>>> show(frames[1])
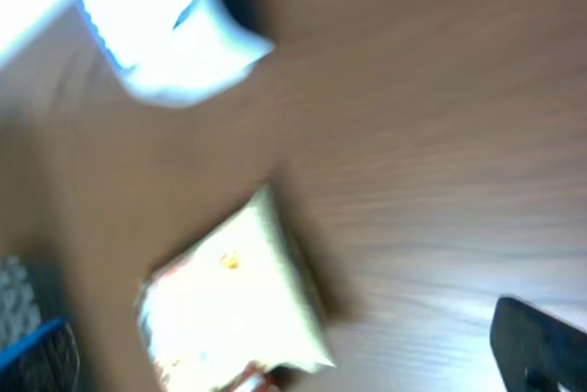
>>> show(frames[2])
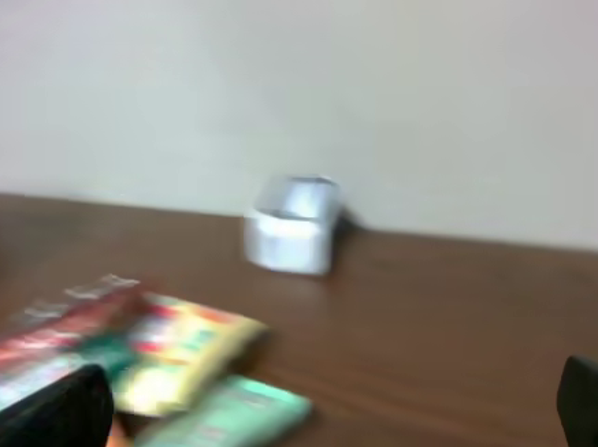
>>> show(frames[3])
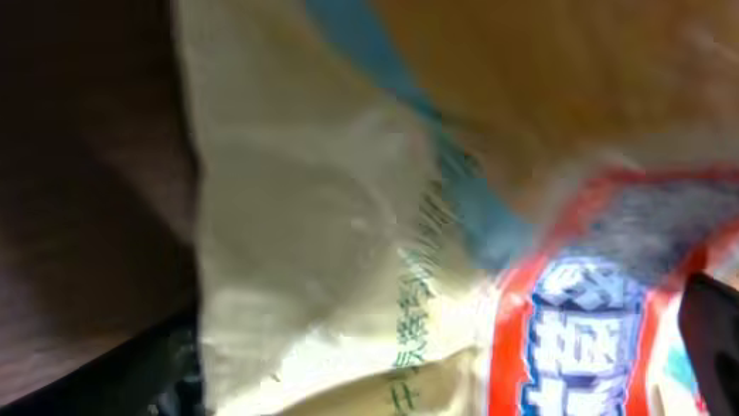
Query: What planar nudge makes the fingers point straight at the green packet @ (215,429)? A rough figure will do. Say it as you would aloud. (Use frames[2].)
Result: left by sixty-nine millimetres, down by one hundred forty-six millimetres
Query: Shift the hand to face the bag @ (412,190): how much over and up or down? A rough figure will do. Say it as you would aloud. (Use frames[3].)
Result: left by four millimetres, up by thirty-one millimetres
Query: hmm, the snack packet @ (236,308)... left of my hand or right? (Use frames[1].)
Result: left
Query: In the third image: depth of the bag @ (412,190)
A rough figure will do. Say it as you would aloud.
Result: eighty-four millimetres
